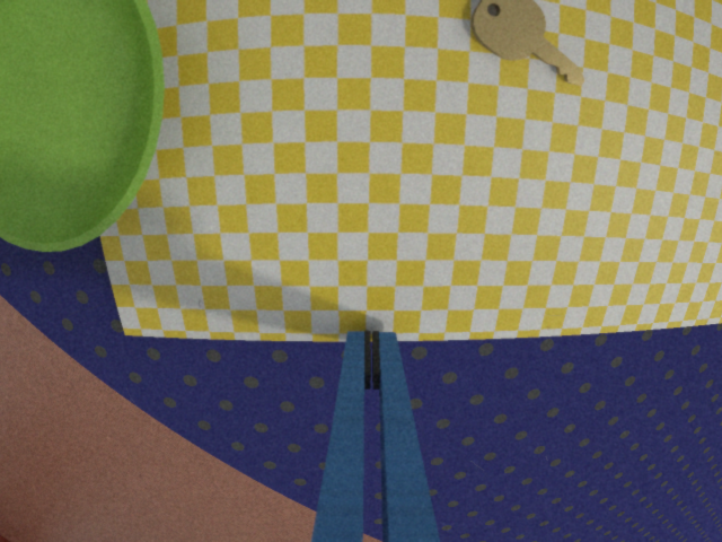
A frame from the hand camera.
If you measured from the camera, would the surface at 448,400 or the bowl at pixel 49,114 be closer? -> bowl at pixel 49,114
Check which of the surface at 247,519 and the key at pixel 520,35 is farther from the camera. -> surface at 247,519
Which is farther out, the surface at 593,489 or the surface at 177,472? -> surface at 177,472
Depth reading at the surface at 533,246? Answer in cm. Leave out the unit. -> 14.1
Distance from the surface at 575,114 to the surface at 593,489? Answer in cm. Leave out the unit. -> 21.7
